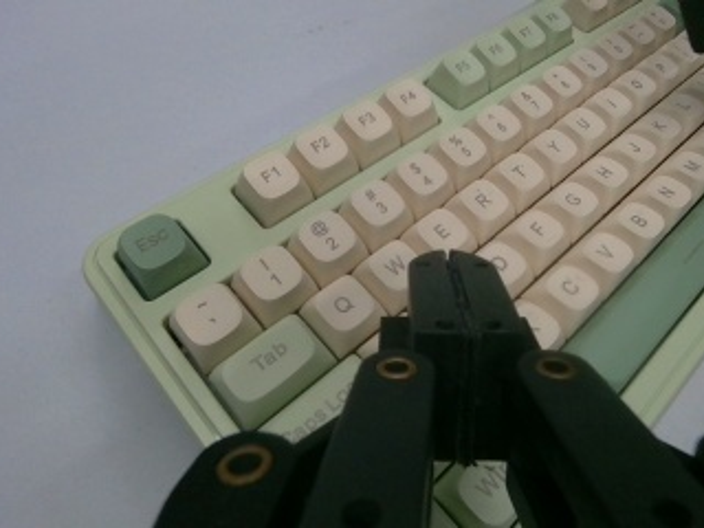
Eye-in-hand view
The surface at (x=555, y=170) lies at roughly 15.5 centimetres from the camera.
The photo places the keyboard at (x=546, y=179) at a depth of 15.3 centimetres.
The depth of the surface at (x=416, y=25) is 25.5 centimetres.
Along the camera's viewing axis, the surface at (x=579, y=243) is 14.2 centimetres out.
